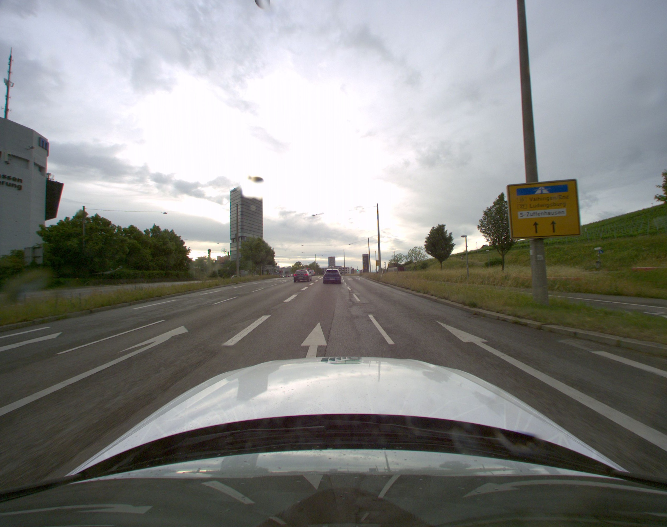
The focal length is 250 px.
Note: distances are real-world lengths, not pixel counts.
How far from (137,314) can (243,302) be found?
12.0ft

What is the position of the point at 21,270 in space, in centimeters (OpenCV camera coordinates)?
(-3475, 95, 2736)

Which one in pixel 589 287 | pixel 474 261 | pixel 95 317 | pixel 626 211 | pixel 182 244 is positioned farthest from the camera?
pixel 182 244

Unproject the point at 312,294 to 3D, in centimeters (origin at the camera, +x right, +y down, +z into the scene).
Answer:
(-137, 171, 1331)

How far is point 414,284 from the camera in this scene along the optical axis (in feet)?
53.4

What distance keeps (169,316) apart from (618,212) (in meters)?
14.1

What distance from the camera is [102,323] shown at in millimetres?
7579

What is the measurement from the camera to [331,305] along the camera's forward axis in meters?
9.55

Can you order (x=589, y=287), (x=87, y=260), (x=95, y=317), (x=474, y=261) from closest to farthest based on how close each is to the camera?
1. (x=95, y=317)
2. (x=589, y=287)
3. (x=87, y=260)
4. (x=474, y=261)

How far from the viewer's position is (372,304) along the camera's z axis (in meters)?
9.69

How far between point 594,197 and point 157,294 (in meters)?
20.7

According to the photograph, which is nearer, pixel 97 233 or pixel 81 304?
pixel 81 304

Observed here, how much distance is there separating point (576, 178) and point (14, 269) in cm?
4942

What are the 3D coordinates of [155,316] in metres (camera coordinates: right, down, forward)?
(-6.21, 1.81, 8.47)

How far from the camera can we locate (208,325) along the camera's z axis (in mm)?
6670

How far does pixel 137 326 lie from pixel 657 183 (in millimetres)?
20143

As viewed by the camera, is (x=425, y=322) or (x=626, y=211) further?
(x=626, y=211)

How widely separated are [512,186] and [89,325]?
13650 mm

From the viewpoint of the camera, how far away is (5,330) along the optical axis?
294 inches

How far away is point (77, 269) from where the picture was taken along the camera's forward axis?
33.7 meters

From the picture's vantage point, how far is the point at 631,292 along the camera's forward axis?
9597mm

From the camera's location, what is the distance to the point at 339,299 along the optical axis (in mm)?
11384

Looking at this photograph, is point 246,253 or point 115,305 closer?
point 115,305
